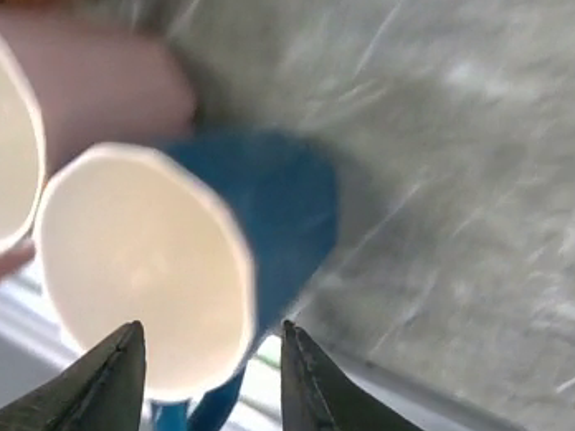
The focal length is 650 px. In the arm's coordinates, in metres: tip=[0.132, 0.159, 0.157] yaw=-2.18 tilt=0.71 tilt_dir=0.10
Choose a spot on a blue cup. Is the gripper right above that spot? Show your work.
Blue cup: pixel (270, 220)
Spot straight below the gripper: (398, 192)
Gap right in the picture ≈ -0.013 m
Gap up in the picture ≈ 0.010 m, ignoring height (the point only appears below the landing spot because of the viewpoint)
Picture right, in the arm's axes = (cos(yaw), sin(yaw)) = (cos(-2.18), sin(-2.18)) = (-0.572, -0.820)
Picture up, in the arm's axes = (-sin(yaw), cos(yaw)) = (0.820, -0.572)
Move = gap right · picture right + gap up · picture up = -0.013 · (-0.572, -0.820) + 0.010 · (0.820, -0.572) = (0.016, 0.005) m
Target = tip + move = (0.132, 0.159) + (0.016, 0.005) = (0.148, 0.164) m
Length of the move = √(0.016² + 0.005²) = 0.017 m
Lined up (within 0.02 m)? 0.017 < 0.02, so yes
